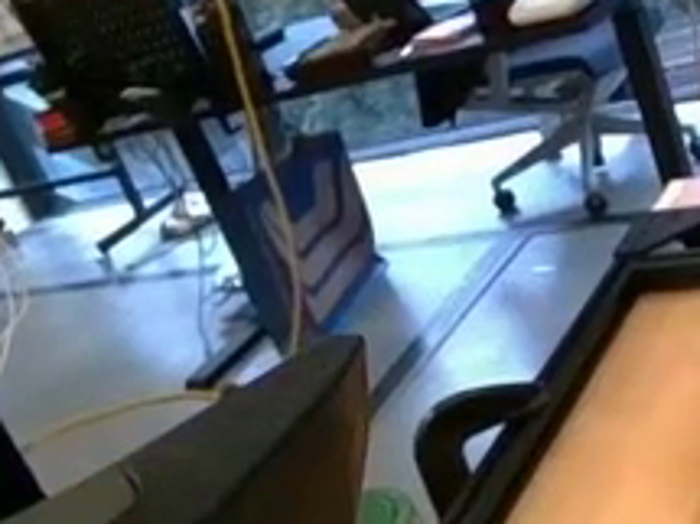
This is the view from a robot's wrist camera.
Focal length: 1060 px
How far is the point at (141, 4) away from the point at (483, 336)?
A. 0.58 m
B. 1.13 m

B

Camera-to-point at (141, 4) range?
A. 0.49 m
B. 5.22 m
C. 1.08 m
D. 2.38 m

D

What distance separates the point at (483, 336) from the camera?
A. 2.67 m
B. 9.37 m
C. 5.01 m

A

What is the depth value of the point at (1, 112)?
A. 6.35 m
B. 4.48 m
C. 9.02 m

B

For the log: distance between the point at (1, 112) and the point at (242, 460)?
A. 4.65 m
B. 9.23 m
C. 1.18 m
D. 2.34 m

A

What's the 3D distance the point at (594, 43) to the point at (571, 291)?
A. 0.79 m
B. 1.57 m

A

